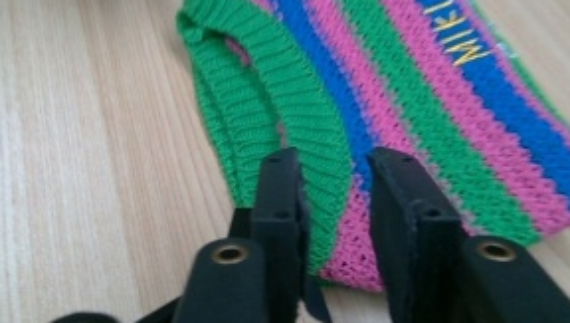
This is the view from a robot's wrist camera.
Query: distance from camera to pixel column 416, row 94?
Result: Approximately 158 millimeters.
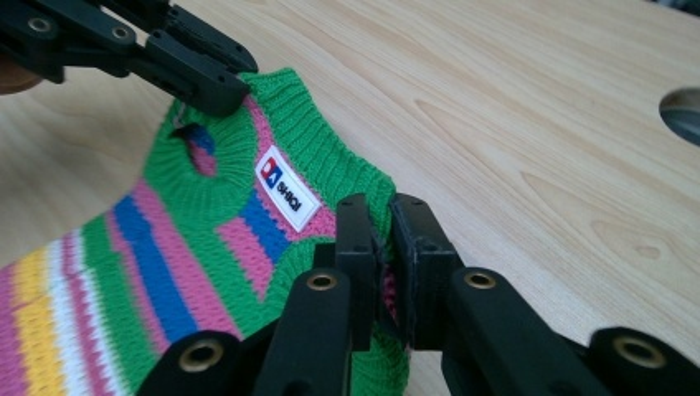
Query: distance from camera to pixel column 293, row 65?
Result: Approximately 251 millimeters.
